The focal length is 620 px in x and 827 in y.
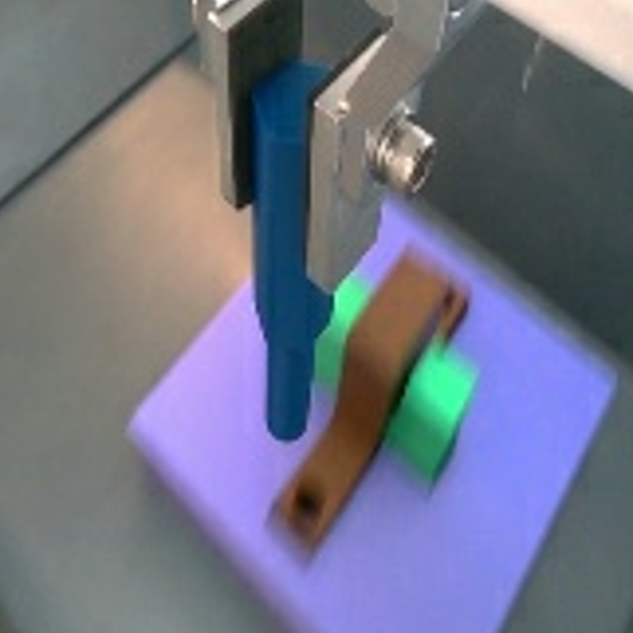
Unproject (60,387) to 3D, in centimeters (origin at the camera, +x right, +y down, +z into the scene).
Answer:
(-19.5, 4.0, 45.2)

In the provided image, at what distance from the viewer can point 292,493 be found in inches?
14.31

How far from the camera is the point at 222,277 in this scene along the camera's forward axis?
0.51 meters

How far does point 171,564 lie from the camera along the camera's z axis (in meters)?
0.40

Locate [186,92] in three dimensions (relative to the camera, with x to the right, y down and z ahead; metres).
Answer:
(-0.129, -0.166, 0.602)

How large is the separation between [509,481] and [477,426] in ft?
0.10

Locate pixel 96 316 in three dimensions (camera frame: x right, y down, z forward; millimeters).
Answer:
(-178, 0, 482)

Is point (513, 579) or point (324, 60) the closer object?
point (513, 579)

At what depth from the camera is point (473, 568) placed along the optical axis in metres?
0.36

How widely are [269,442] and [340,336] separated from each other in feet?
0.23

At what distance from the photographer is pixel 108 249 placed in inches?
20.16

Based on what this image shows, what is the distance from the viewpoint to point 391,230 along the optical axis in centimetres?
47.0

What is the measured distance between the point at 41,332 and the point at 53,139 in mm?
156

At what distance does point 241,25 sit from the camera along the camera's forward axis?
0.419 ft

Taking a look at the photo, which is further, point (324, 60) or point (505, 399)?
point (324, 60)

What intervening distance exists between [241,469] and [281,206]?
259 mm

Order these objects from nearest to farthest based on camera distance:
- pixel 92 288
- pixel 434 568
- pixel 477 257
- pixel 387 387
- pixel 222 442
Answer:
pixel 387 387 < pixel 434 568 < pixel 222 442 < pixel 92 288 < pixel 477 257

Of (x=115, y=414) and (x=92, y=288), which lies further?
(x=92, y=288)

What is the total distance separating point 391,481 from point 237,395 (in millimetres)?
106

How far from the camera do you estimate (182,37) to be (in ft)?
2.06

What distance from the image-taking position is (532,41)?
459 mm

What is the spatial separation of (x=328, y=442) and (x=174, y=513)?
12.0cm

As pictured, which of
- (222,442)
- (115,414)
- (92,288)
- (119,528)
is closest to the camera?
(222,442)
